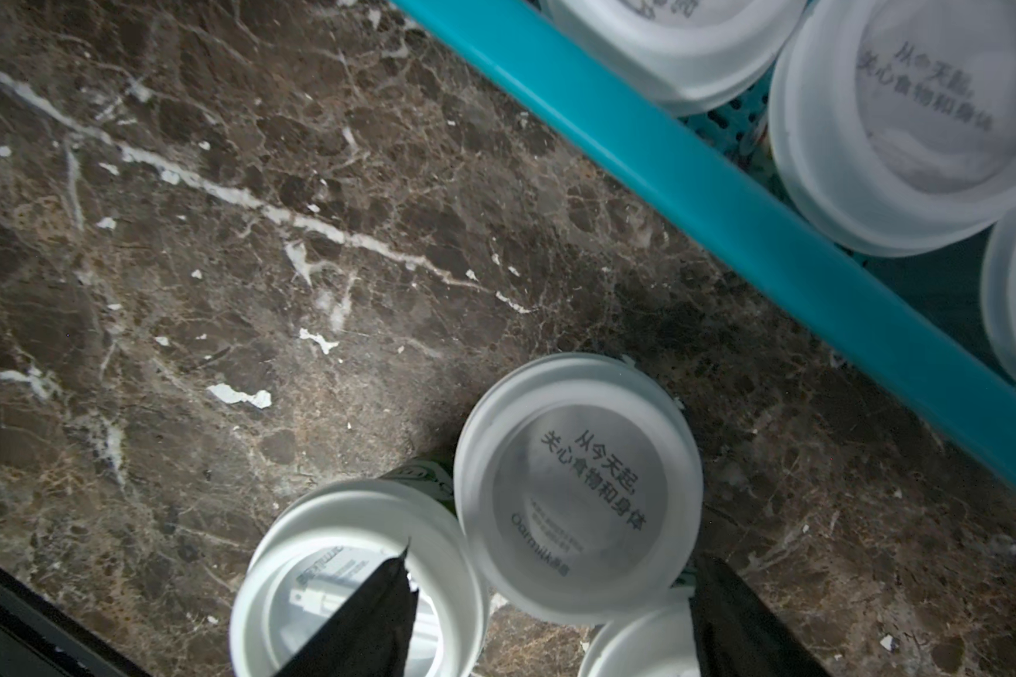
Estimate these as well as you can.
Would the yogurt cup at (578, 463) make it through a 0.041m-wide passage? No.
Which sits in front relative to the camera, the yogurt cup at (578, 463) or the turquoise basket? The turquoise basket.
